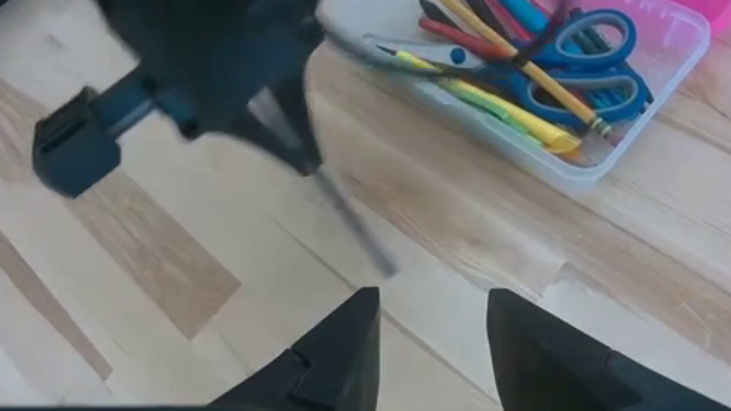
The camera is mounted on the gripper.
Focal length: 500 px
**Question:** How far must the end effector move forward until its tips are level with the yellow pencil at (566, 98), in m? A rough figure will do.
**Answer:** Estimated 0.20 meters.

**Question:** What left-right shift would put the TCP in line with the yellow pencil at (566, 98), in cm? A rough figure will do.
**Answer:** It comes to 9 centimeters to the right.

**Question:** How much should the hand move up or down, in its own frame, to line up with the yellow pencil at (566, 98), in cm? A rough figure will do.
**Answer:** Move 2 centimeters up.

